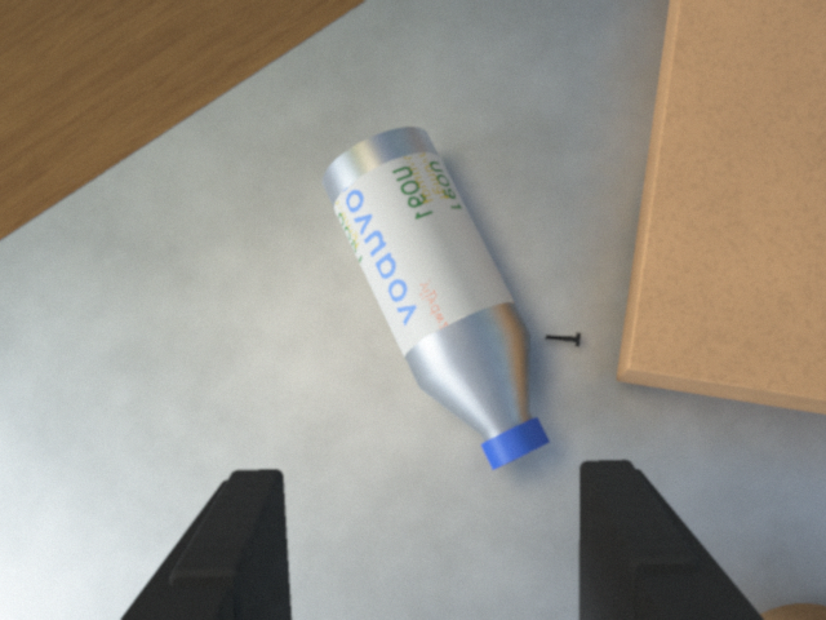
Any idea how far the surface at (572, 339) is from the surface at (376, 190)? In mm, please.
124 millimeters.
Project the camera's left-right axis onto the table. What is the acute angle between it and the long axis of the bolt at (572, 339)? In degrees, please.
6 degrees.
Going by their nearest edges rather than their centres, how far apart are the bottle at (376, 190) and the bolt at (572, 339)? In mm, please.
15 millimeters.
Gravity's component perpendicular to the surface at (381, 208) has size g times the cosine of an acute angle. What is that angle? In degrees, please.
14 degrees.
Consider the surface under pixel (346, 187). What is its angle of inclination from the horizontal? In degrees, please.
38 degrees.
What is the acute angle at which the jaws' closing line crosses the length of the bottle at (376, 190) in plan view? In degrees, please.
66 degrees.
